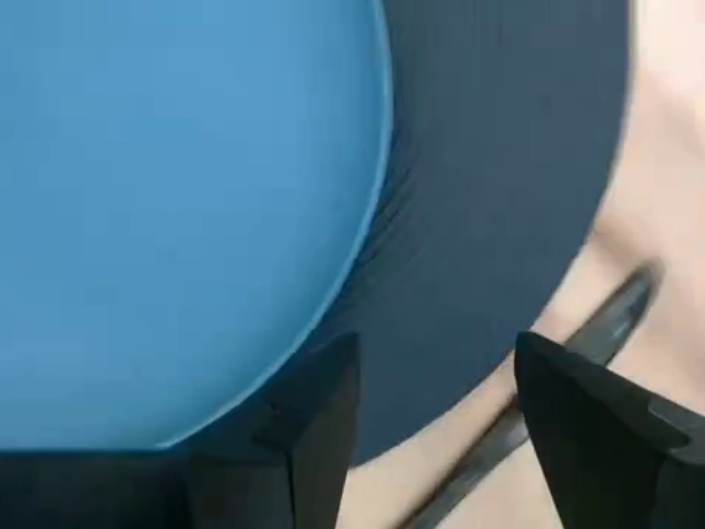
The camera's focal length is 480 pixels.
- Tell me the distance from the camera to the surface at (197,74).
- ~7.2 inches
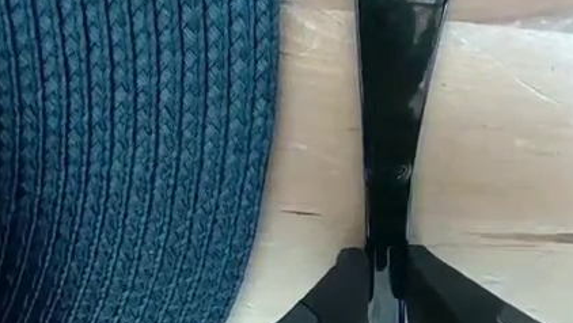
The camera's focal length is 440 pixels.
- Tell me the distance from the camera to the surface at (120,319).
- ~4.5 inches
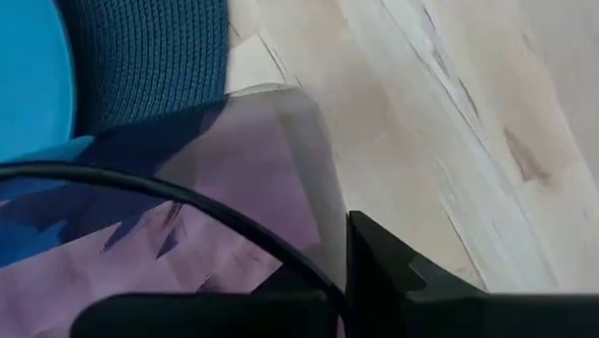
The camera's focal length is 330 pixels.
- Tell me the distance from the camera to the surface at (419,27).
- ~7.8 inches
